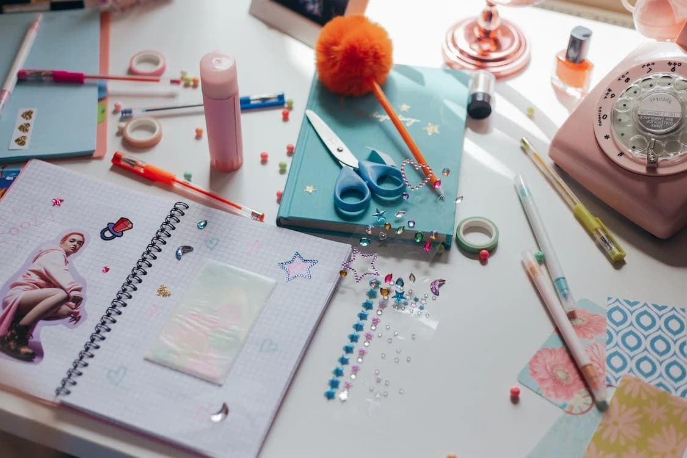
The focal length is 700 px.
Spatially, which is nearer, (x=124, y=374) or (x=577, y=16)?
(x=124, y=374)

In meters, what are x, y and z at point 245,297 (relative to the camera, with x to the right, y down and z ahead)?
(-0.11, 0.08, 0.77)

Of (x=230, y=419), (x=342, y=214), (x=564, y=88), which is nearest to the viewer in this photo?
(x=230, y=419)

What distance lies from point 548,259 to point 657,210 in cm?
14

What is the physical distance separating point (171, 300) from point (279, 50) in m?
0.47

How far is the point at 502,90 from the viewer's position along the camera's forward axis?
102 centimetres

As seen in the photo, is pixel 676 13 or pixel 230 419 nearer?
pixel 230 419

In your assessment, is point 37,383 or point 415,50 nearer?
point 37,383

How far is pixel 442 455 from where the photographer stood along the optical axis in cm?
68

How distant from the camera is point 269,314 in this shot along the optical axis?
760 mm

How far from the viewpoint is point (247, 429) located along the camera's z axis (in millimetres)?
675

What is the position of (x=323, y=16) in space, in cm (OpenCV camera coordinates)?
(-3, -32, 106)

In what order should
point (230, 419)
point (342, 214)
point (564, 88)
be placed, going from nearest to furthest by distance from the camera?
point (230, 419), point (342, 214), point (564, 88)

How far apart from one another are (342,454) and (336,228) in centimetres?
28

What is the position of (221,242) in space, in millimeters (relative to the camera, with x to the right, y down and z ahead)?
(-143, 15, 825)

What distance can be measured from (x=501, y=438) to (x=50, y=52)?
0.82m

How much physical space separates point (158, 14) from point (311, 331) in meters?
0.63

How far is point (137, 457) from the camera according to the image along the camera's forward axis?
2.19 feet

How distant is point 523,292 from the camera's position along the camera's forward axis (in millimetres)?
797

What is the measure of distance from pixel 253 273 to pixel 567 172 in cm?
42

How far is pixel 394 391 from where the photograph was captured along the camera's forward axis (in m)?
0.72

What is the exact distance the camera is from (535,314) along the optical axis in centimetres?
78

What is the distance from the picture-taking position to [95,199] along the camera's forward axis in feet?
2.82
